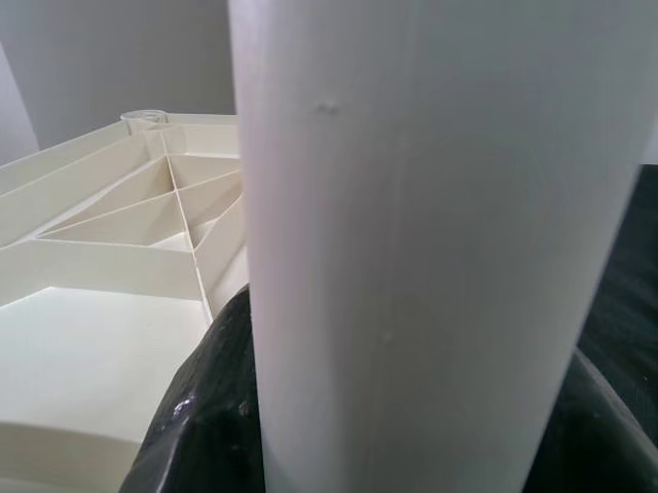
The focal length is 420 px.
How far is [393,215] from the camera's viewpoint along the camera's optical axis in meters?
0.049

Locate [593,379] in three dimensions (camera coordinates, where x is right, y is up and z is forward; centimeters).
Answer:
(3.9, -2.0, 6.1)

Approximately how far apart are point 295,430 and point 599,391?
0.044 m

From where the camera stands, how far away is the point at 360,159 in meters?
0.047

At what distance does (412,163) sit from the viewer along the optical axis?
4.7cm

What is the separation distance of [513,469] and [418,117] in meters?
0.050

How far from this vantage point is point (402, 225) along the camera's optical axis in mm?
50

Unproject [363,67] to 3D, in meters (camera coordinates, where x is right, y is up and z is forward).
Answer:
(0.004, 0.019, 0.044)

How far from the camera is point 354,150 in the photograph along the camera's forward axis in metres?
0.047

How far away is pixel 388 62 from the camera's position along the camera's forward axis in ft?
0.143

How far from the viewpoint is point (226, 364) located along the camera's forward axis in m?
0.061

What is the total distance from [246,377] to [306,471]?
0.051ft

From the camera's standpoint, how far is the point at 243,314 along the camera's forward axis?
68mm

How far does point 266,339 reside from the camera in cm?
5.7

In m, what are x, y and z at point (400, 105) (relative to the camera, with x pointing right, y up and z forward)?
(0.008, 0.015, 0.045)
